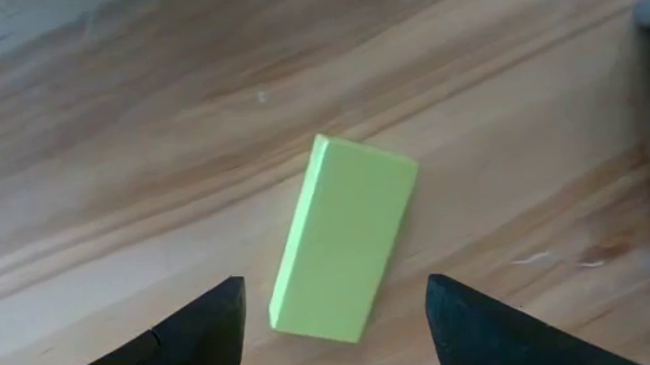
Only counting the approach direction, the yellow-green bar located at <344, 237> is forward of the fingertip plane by 29 mm.
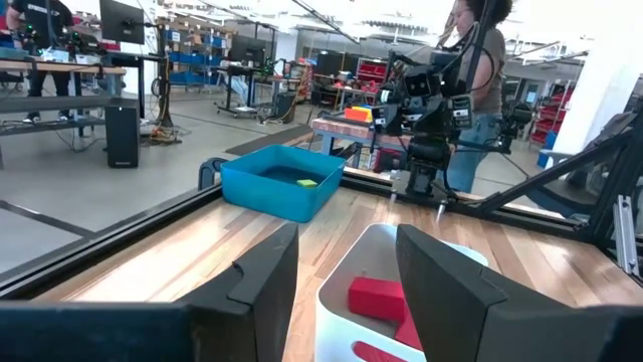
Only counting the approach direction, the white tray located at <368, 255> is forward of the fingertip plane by 262 mm.
